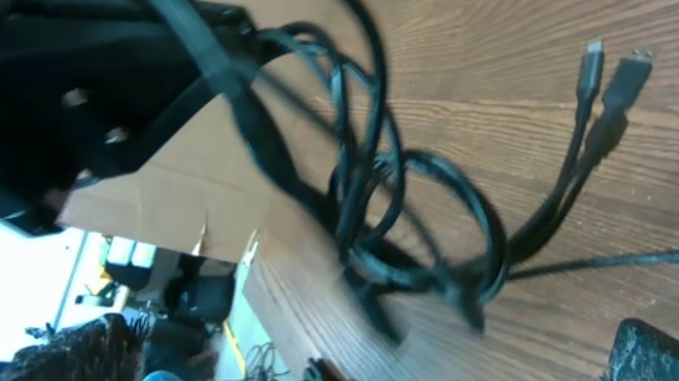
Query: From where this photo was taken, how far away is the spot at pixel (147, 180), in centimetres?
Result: I'd say 91.1 centimetres.
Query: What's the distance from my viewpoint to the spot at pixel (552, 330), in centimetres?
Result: Depth: 35.4 centimetres.
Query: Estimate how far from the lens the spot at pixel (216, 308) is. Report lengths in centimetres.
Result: About 396.3 centimetres from the camera.
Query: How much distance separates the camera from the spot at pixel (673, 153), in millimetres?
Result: 303 millimetres or so.
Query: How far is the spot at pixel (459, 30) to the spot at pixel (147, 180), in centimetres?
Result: Estimated: 63.4 centimetres.
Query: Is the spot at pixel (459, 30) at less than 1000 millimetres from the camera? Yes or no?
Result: yes
